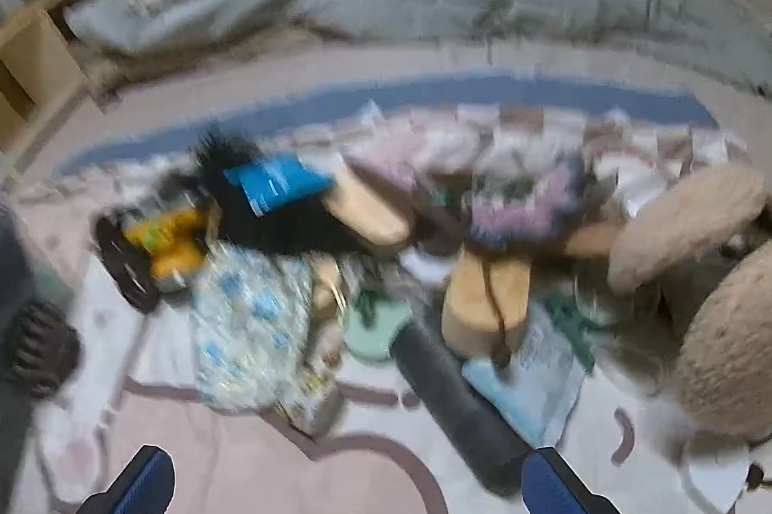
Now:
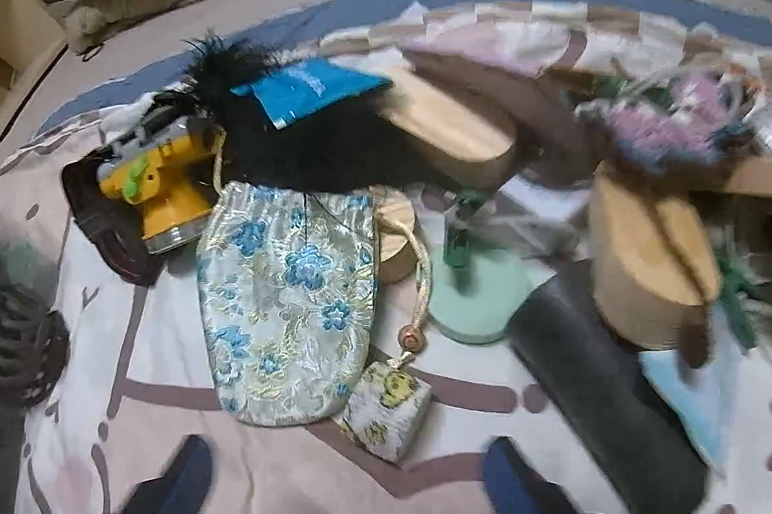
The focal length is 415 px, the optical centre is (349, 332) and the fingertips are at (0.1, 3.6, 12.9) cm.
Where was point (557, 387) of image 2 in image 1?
[419, 389]
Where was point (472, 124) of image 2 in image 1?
[386, 214]
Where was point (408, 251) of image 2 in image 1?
[332, 300]
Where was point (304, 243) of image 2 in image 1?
[266, 292]
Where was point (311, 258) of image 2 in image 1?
[269, 301]
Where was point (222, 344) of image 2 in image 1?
[206, 356]
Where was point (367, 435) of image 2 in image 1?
[293, 413]
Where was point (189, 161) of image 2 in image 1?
[193, 226]
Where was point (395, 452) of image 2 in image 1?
[309, 425]
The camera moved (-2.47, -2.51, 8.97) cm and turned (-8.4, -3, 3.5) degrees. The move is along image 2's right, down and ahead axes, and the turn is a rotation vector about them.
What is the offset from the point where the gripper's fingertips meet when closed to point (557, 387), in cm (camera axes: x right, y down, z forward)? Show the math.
Match in image 1: (419, 389)
Lens distortion: too large to triangulate
Estimated depth ≈ 14.1 cm
Right of the camera ≈ 7.8 cm
Down from the camera ≈ 2.1 cm
Offset = (right, down, depth) − fingertips = (7.8, 2.1, 14.1) − (0.1, 3.6, 12.9) = (7.7, -1.5, 1.2) cm
Would the fingertips close on that exact spot? no
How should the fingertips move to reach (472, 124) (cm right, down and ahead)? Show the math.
Match in image 1: (386, 214)
Lens distortion: too large to triangulate
Estimated depth ≈ 16.8 cm
Right of the camera ≈ 5.6 cm
Down from the camera ≈ -9.6 cm
Offset = (right, down, depth) − fingertips = (5.6, -9.6, 16.8) − (0.1, 3.6, 12.9) = (5.5, -13.2, 3.9) cm
Would the fingertips close on that exact spot? no
